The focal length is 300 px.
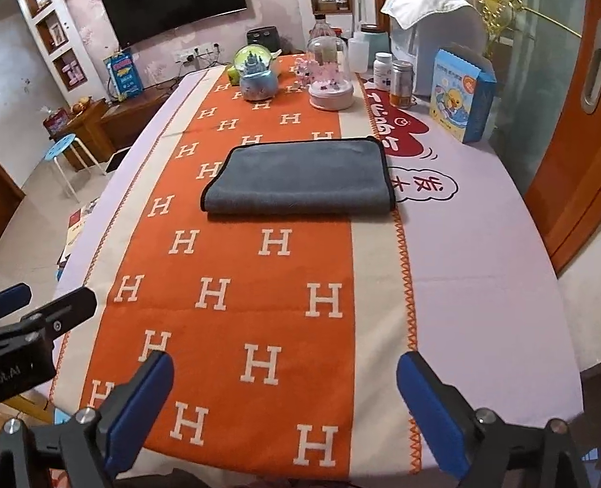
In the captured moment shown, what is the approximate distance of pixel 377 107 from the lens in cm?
64.0

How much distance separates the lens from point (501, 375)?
0.273 m

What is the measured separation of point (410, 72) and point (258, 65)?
370 millimetres

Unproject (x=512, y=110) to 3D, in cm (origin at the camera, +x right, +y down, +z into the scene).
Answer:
(58.7, -38.3, 60.3)

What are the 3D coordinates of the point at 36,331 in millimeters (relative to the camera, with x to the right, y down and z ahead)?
(-118, 36, 88)

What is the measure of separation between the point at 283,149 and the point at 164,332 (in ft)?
1.259

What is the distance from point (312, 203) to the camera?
43.3 cm

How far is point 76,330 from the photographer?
1.202ft

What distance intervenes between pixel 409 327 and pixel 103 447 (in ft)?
1.092

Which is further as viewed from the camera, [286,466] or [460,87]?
[460,87]

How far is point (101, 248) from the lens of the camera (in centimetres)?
46.9

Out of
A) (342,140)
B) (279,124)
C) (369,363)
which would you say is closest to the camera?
(369,363)

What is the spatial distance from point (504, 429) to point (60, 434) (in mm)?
137

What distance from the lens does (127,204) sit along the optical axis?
533mm

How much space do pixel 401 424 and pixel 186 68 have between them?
2.673 metres

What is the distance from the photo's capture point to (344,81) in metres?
0.614

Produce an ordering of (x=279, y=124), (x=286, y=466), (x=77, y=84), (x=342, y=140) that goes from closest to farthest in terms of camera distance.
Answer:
(x=286, y=466), (x=342, y=140), (x=279, y=124), (x=77, y=84)

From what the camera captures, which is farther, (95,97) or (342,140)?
(95,97)

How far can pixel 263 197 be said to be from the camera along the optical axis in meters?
0.443

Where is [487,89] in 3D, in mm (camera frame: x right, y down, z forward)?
(364, -309, 432)

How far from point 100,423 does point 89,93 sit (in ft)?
10.156

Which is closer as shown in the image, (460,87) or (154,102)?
(460,87)

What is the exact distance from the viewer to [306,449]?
0.256 meters
